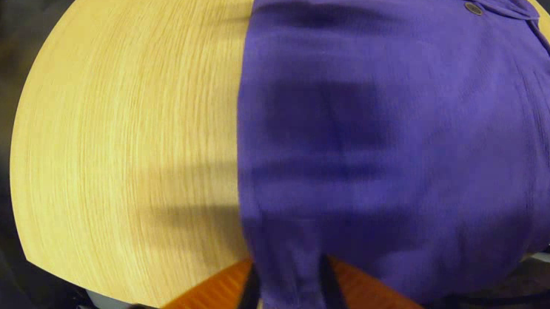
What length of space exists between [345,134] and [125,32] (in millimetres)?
225

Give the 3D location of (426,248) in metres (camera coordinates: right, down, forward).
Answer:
(0.096, 0.067, 0.117)

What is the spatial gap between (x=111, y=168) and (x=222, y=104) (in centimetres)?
10.3

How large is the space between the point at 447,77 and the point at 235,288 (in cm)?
19.5

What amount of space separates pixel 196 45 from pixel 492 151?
0.755 ft

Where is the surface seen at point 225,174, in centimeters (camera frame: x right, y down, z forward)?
(-3.0, 1.4, 14.0)

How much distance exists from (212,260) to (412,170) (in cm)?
13.8

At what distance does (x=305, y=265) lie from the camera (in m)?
0.124

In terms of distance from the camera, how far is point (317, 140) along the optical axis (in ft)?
0.411

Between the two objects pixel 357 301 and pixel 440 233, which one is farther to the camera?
pixel 440 233

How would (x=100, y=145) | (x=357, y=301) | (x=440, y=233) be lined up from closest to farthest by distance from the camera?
(x=357, y=301) < (x=440, y=233) < (x=100, y=145)

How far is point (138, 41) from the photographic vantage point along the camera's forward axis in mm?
161

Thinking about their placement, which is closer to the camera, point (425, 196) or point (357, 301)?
point (357, 301)

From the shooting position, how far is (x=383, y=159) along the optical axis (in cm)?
11.9

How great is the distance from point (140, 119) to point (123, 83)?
4.6cm

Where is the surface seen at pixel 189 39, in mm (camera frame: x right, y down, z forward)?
(-66, -100, 153)

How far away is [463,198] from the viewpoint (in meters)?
0.117

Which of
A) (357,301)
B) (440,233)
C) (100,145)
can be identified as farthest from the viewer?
(100,145)

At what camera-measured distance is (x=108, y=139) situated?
0.502 feet

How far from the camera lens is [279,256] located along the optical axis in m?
0.126

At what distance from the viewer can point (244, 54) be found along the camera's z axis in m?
0.145

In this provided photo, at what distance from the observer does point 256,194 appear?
13.4 centimetres
